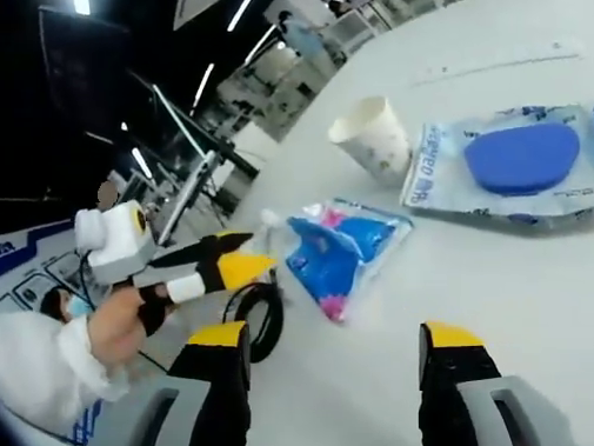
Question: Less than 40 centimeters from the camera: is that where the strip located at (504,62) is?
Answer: Yes.

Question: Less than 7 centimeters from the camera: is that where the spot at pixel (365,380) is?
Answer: No.

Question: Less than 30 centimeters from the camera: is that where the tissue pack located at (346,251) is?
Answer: Yes.

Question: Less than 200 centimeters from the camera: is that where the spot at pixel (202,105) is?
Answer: No.

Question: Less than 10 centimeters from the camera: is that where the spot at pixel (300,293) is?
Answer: No.

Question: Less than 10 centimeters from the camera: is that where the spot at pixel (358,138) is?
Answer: No.

